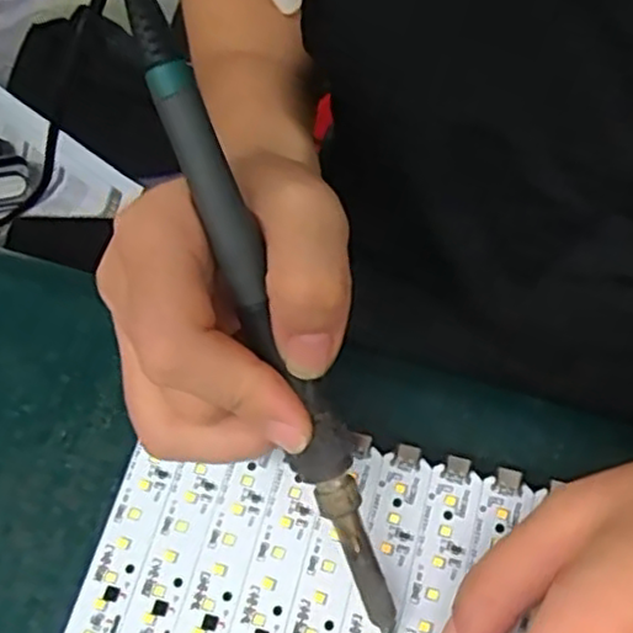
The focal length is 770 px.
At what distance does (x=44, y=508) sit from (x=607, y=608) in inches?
7.75

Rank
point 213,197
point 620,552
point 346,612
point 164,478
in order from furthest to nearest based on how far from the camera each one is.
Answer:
point 164,478 > point 346,612 > point 213,197 > point 620,552

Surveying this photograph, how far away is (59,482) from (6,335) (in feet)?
0.24

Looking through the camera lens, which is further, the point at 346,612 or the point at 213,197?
the point at 346,612

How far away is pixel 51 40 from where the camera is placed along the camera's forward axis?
0.92 m

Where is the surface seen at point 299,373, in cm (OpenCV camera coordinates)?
(-0.4, 1.6, 20.9)

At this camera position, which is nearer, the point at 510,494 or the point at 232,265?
the point at 232,265

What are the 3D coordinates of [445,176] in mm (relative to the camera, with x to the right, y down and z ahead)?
(49, -54, 292)

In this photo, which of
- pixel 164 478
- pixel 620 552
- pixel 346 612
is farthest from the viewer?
pixel 164 478

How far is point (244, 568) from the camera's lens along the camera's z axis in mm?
253

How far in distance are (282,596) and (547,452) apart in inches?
4.16

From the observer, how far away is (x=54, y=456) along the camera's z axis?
0.29 meters

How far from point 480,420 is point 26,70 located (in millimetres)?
807

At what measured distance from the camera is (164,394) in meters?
0.22

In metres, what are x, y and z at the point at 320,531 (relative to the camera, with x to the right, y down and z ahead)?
(0.002, 0.071, 0.255)

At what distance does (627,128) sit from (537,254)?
0.291 feet

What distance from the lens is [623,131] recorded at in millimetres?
239

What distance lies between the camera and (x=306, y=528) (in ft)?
0.84

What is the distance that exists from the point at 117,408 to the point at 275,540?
85mm

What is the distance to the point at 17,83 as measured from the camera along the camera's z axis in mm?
903

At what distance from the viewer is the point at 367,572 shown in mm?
225

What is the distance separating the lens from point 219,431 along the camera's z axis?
22.0 centimetres

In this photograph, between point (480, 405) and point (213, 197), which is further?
point (480, 405)
